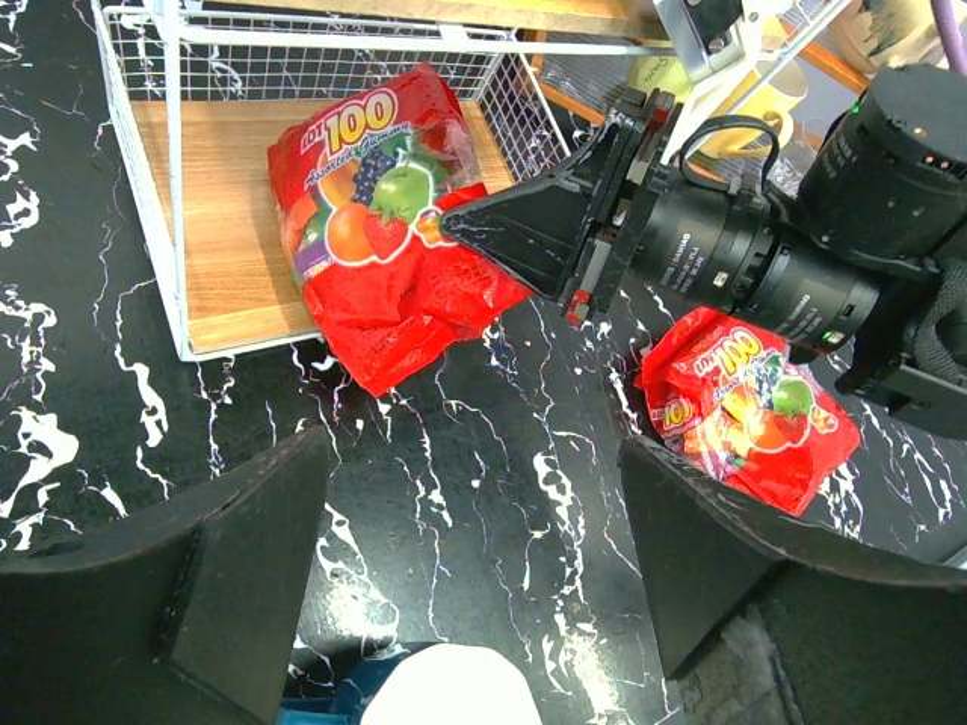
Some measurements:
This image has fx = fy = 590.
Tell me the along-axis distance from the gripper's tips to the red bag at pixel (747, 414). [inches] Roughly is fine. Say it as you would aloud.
Eight inches.
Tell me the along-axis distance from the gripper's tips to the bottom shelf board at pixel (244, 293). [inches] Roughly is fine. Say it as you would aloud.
Eight inches.
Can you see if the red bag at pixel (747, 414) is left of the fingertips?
No.
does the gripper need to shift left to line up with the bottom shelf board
Yes.
